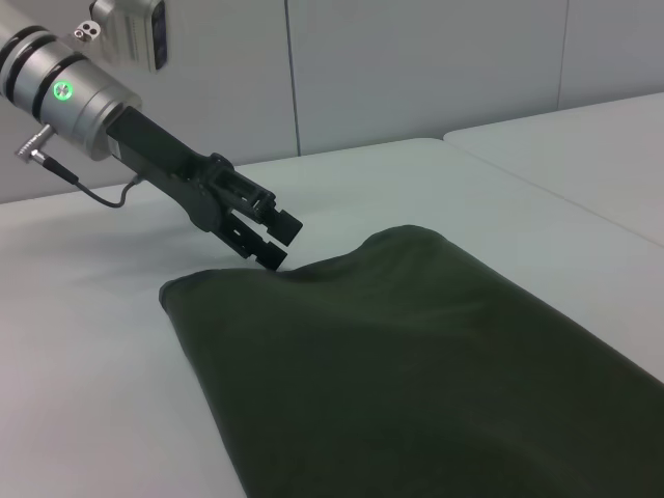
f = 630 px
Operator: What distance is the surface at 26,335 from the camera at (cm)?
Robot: 45 centimeters
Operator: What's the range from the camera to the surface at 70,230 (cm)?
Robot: 61 centimeters
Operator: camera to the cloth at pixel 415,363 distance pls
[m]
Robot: 0.38 meters
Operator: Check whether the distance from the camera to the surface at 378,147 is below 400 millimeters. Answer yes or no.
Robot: no
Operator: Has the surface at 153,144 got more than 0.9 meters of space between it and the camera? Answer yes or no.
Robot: no
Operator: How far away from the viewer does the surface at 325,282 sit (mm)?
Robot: 472 millimeters
